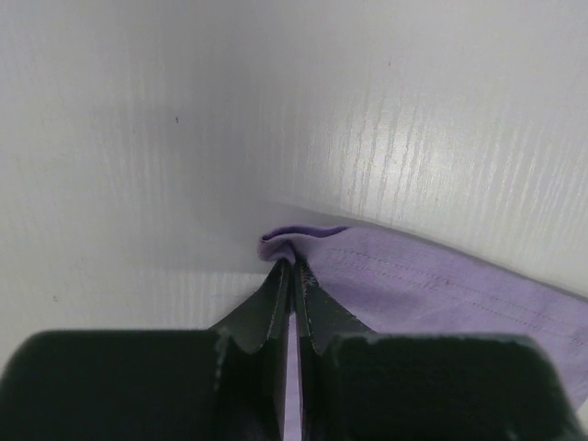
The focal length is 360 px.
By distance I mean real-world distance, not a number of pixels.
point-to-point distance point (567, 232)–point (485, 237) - 33 mm
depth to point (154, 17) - 109 mm
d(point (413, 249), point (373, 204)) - 26 mm
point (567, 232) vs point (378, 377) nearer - point (378, 377)
